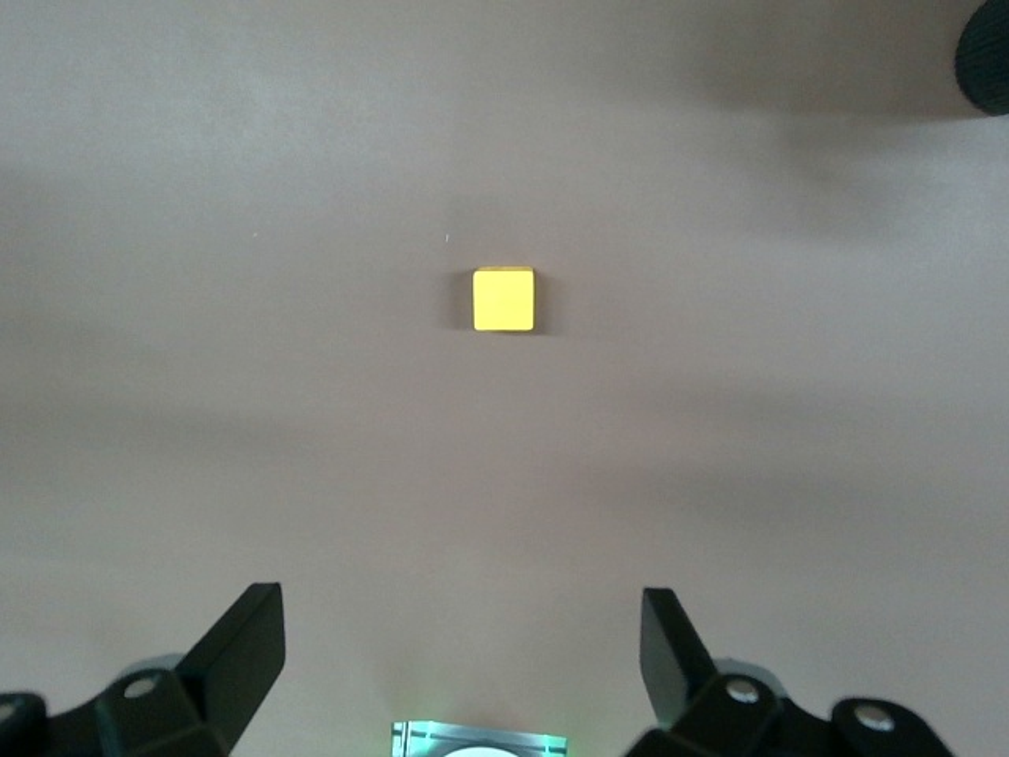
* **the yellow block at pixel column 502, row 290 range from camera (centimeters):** 48.8
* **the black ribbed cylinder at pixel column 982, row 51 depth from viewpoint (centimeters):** 47.0
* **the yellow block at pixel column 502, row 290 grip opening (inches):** 1.9
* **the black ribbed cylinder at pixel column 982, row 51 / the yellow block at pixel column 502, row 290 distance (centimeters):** 41.6
